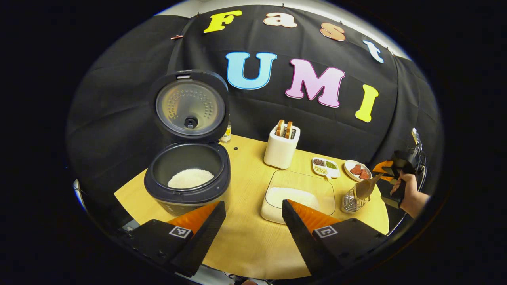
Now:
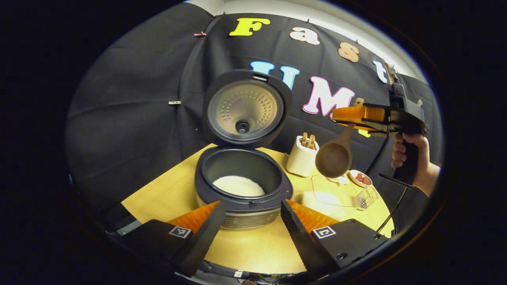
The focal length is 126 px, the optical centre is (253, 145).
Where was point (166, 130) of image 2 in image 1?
[157, 129]
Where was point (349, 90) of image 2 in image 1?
[338, 70]
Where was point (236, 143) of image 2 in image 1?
[190, 138]
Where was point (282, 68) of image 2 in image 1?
[258, 55]
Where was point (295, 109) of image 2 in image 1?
[277, 95]
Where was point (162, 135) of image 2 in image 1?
[155, 133]
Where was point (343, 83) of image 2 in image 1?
[330, 63]
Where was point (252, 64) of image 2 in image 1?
[228, 56]
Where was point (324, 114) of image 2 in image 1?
[310, 98]
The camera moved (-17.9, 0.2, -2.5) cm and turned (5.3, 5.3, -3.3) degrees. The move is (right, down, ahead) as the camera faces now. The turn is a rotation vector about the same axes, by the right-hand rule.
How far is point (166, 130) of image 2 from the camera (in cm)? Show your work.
In image 1: (157, 129)
Lens distortion: too large to triangulate
Depth ≈ 72.3 cm
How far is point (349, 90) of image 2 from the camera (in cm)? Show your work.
In image 1: (338, 70)
Lens distortion: too large to triangulate
Depth ≈ 62.2 cm
